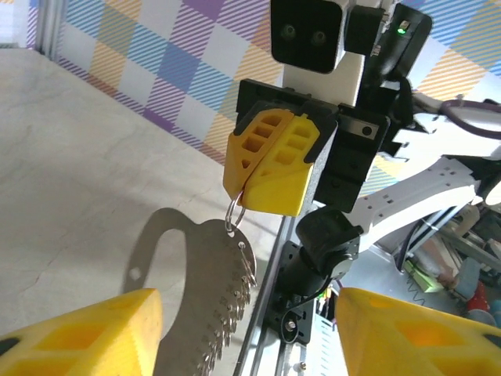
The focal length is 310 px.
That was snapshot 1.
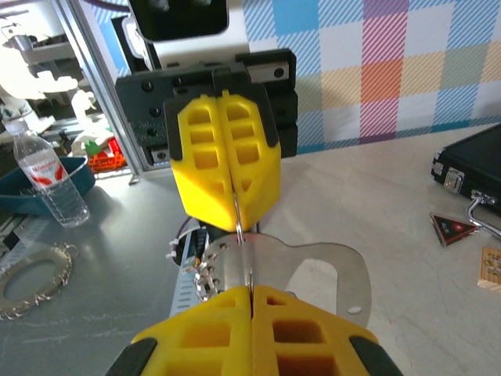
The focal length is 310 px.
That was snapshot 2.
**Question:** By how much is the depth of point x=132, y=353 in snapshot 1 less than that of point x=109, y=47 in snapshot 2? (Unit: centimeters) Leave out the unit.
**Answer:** 56.1

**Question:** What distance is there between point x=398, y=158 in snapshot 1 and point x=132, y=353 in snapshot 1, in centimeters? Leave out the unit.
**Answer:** 28.7

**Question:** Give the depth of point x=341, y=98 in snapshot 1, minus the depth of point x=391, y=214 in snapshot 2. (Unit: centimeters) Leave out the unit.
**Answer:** -31.2

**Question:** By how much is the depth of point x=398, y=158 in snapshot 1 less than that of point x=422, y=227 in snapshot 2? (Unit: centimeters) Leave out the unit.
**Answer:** 18.4

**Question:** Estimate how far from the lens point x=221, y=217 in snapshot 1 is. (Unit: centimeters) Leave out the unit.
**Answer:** 56.1

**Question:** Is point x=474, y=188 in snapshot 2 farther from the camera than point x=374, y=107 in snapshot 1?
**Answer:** Yep

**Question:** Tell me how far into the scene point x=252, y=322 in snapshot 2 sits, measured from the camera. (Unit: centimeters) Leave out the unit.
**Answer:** 7.0

